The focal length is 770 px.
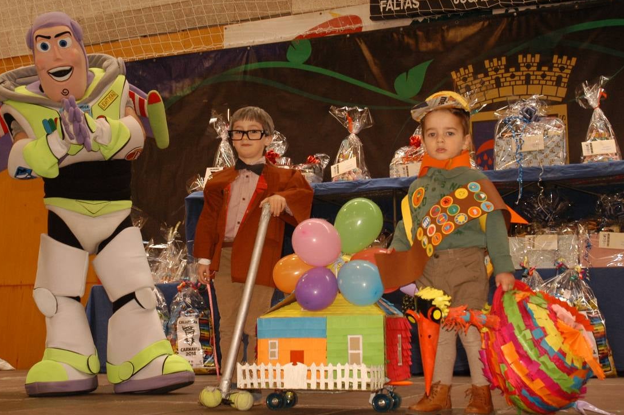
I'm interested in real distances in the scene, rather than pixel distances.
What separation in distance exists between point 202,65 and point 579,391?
15.4 feet

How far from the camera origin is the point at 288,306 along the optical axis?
9.18 ft

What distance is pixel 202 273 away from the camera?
3.35 meters

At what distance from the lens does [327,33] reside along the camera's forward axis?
6.00 metres

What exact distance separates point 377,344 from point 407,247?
0.39 m

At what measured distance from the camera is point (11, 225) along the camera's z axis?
7.01 m

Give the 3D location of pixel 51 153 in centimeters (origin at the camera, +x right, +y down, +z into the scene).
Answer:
(-110, -23, 325)

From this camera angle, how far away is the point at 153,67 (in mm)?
6507

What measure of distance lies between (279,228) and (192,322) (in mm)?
1732

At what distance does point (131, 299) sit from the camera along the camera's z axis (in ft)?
11.2

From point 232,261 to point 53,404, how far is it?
35.2 inches

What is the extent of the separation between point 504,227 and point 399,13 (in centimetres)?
341

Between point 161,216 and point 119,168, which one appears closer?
point 119,168

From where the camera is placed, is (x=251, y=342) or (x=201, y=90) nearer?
(x=251, y=342)

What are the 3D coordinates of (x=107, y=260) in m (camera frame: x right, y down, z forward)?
(-0.91, 0.24, 3.42)

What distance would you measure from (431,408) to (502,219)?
67cm

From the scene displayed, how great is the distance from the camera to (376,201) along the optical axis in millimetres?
5029

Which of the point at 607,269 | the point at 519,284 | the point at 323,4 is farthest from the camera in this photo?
the point at 323,4

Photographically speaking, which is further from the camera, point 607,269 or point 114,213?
point 607,269

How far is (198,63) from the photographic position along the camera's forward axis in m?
6.34

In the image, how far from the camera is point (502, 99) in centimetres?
535

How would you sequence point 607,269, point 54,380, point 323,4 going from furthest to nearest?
point 323,4 → point 607,269 → point 54,380

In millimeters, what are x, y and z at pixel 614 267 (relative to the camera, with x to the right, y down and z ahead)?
(1618, 321, 4079)
